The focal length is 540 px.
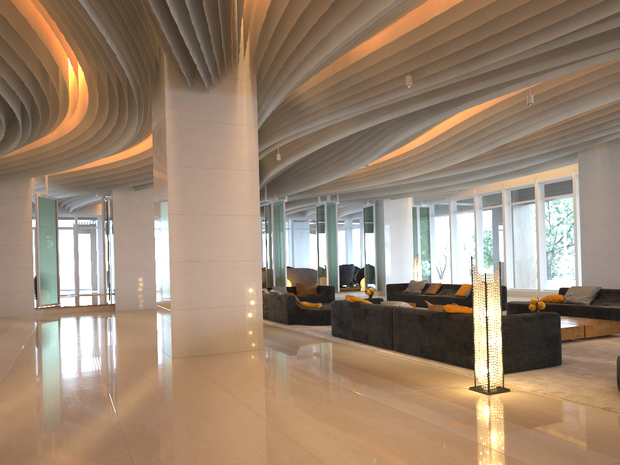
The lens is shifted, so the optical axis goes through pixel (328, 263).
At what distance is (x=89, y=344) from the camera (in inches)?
335

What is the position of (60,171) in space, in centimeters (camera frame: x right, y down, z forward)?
(-622, -214, 1245)

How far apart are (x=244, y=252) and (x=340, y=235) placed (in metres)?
20.2

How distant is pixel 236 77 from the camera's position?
7.40 metres

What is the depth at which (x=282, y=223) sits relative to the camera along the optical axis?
18.4 m

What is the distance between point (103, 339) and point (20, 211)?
25.8ft

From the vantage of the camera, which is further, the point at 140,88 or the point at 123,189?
the point at 123,189

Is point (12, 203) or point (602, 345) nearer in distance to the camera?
point (602, 345)

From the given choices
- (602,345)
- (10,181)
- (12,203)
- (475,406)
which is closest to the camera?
(475,406)

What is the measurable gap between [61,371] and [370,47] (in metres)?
5.54

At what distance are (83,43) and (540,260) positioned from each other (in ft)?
45.1

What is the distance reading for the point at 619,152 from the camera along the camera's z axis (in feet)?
36.7

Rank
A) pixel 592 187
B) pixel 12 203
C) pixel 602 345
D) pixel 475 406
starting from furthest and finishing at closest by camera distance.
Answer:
pixel 12 203
pixel 592 187
pixel 602 345
pixel 475 406

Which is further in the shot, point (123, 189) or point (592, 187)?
point (123, 189)

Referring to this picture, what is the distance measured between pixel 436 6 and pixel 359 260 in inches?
825

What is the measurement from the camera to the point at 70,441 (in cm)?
365

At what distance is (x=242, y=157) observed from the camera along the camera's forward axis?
7.42 meters

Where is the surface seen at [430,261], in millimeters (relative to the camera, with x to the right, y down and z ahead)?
(3985, -88, 21064)

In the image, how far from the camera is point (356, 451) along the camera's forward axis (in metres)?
3.30

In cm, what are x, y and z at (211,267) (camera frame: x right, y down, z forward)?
(-158, 5, 720)

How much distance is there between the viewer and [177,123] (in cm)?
704

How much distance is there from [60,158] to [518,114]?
379 inches

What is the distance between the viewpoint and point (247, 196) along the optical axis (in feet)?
24.4
